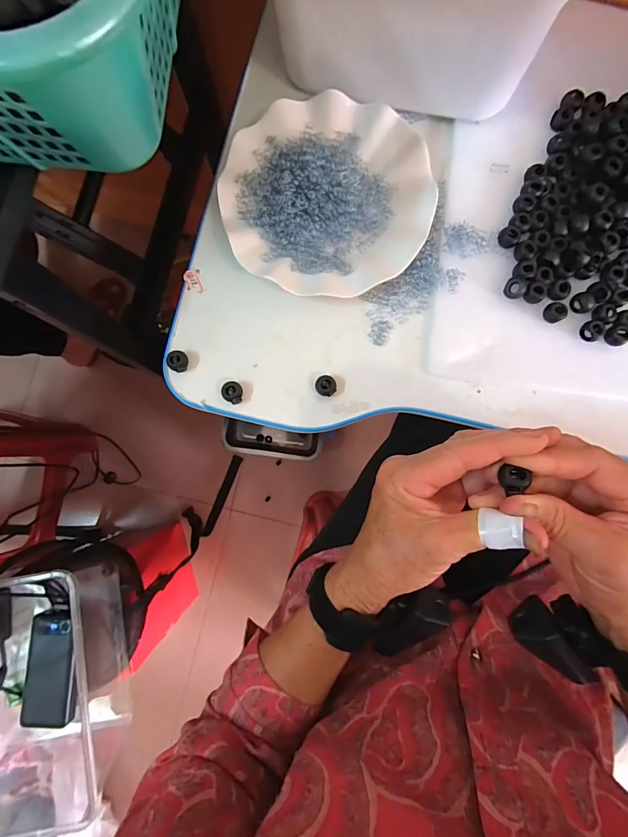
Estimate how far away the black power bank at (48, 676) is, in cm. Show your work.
Edges: (54, 608), (46, 729)
Real size: about 18.6 cm
Apparent size = sqrt((54 - 46)^2 + (729 - 608)^2) = 121 px
Focal length: about 370 px
Distance from the camera = focal length * real size / apparent size = 370 * 18.6 / 121 = 56.9 cm
